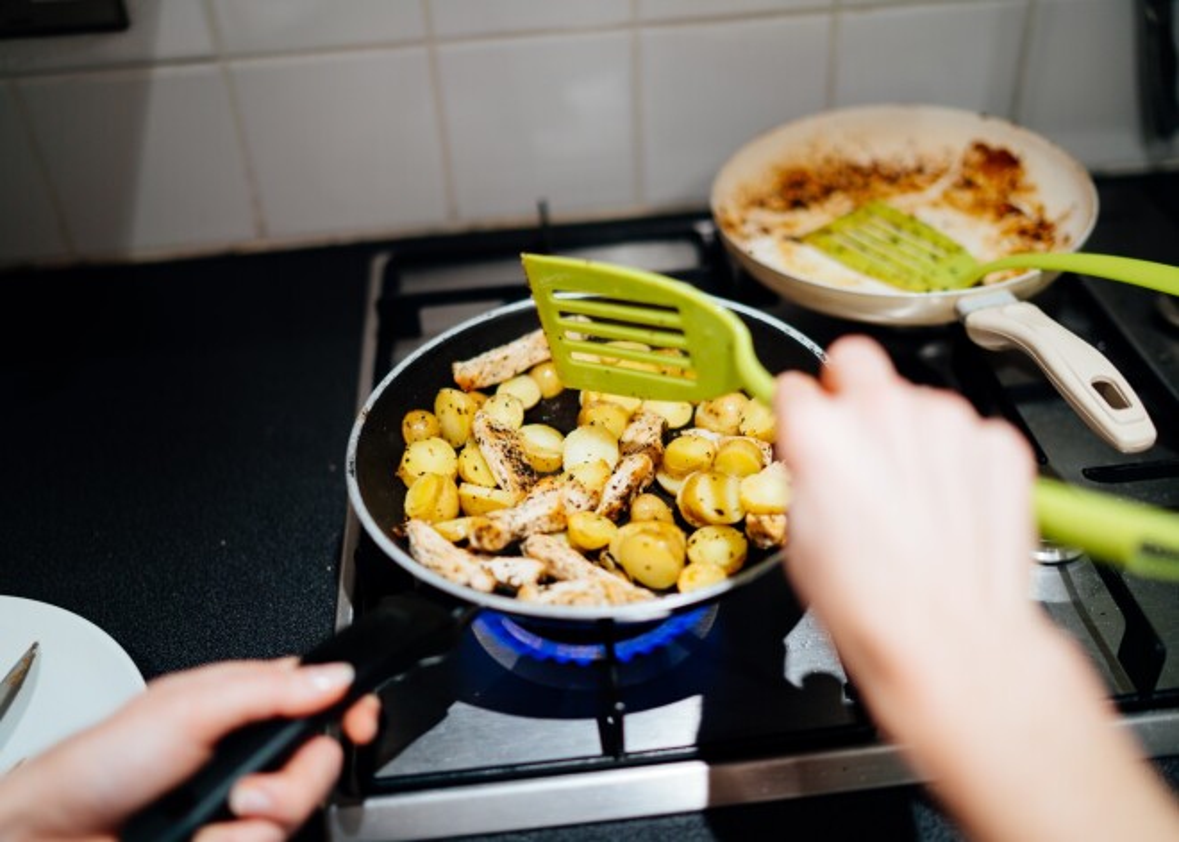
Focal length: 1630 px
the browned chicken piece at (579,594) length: 2.6 in
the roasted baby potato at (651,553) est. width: 1.4 in
